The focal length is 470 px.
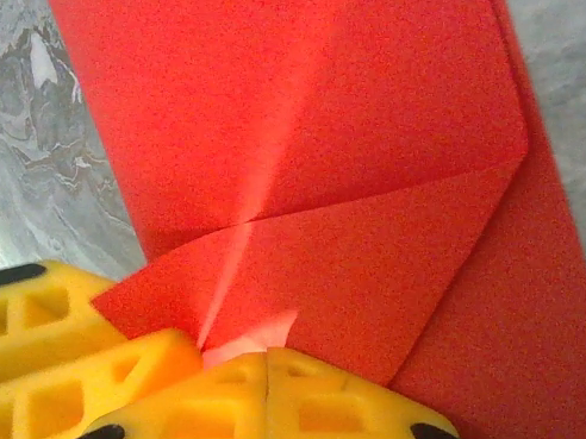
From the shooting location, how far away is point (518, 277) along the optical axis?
5.7 cm

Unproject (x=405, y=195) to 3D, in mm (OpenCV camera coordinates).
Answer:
(15, -3, 64)

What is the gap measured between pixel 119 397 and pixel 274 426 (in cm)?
3.6

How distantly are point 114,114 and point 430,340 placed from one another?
0.091 meters

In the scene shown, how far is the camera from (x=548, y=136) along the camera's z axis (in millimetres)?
52

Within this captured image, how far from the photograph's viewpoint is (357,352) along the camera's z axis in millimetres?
78

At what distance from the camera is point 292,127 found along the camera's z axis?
0.075 m

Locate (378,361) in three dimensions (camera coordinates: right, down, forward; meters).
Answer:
(0.013, 0.022, 0.075)

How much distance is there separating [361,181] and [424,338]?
24 millimetres

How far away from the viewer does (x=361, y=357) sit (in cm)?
7.8

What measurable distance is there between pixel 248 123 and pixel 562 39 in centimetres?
4.9

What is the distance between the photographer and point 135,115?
0.353ft

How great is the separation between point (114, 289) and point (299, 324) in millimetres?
44

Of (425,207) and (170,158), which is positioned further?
(170,158)

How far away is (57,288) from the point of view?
0.356 feet

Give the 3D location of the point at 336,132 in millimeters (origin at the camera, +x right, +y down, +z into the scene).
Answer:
(6, -13, 70)

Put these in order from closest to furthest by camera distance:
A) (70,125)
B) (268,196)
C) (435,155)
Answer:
1. (435,155)
2. (268,196)
3. (70,125)

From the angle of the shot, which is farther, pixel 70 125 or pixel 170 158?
pixel 70 125

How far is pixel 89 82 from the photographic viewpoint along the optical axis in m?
0.119

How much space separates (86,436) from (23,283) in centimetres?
6.3

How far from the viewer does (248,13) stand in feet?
0.245

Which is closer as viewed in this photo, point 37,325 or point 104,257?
point 37,325

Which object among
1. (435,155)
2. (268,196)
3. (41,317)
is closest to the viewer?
(435,155)
